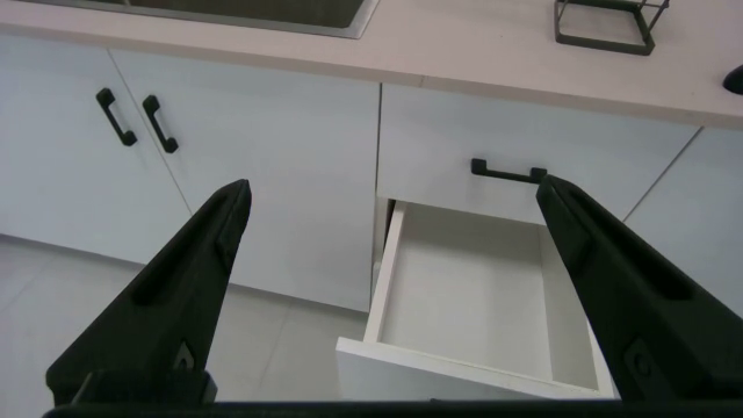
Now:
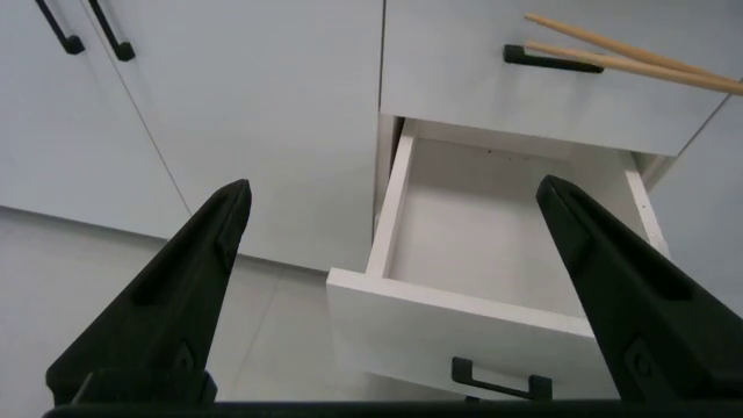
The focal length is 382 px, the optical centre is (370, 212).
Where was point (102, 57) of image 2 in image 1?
[150, 146]
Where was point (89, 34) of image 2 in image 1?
[142, 131]
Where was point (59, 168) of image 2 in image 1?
[102, 219]
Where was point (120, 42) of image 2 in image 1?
[167, 138]
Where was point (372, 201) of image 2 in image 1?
[370, 256]
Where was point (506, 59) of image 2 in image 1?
[472, 170]
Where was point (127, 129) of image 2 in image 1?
[165, 195]
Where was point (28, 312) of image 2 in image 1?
[70, 339]
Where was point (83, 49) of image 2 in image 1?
[135, 140]
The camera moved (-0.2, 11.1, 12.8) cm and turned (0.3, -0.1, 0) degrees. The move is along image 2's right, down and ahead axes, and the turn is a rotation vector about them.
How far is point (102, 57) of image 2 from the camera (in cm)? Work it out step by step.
Same point in image 1: (150, 146)
Lens distortion: small
Without the rotation = (150, 146) rotated by (-0.3, 0.1, 0) degrees = (151, 148)
Parallax in y = 148 - 57 = 91 px
Pixels from centre = 148 - 212 = -64 px
Depth = (focal length * move down - pixels from centre * move ahead) / parallax = (382 * 11.1 - (-64) * 12.8) / 91 = (4240.2 - (-819.2)) / 91 = 5059.4 / 91 = 55.6 cm
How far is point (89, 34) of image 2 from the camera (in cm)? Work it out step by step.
Same point in image 1: (142, 131)
Lens distortion: small
Without the rotation = (142, 131) rotated by (-0.3, 0.1, 0) degrees = (143, 133)
Parallax in y = 133 - 34 = 99 px
Pixels from centre = 133 - 212 = -79 px
Depth = (focal length * move down - pixels from centre * move ahead) / parallax = (382 * 11.1 - (-79) * 12.8) / 99 = (4240.2 - (-1011.2)) / 99 = 5251.4 / 99 = 53.0 cm
